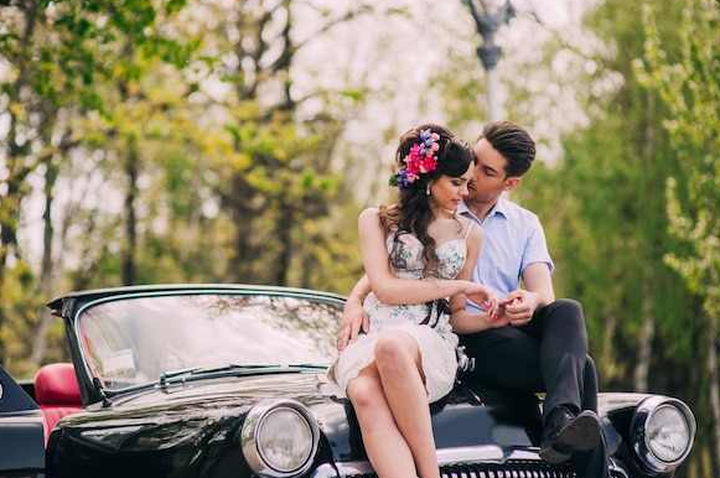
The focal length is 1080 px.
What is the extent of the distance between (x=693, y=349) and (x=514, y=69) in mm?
7022

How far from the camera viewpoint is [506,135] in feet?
14.7

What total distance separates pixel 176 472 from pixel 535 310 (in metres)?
1.49

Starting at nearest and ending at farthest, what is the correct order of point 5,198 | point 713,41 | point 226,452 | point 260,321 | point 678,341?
point 226,452, point 260,321, point 713,41, point 5,198, point 678,341

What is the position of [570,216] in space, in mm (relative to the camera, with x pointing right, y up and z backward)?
(3993, 435, -20540)

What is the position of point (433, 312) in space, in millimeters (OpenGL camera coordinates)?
(276, -278, -4085)

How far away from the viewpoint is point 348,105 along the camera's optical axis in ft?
67.5

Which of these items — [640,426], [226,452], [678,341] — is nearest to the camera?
[226,452]

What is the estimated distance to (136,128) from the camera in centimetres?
1442

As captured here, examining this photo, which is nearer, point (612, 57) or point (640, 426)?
point (640, 426)

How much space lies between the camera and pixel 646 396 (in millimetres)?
4222

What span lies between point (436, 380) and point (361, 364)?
0.89 feet

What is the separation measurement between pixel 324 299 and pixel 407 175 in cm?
141

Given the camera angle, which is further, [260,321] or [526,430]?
[260,321]

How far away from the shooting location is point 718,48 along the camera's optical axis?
1111cm

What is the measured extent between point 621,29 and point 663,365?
6120 mm

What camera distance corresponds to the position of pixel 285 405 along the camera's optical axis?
331cm

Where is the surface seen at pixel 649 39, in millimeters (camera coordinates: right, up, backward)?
(3463, 2390, -12948)

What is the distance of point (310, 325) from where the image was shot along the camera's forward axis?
5.05m

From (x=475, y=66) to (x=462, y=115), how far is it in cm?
126

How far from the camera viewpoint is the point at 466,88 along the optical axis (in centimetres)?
2216

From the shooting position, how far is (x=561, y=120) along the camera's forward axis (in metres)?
20.9
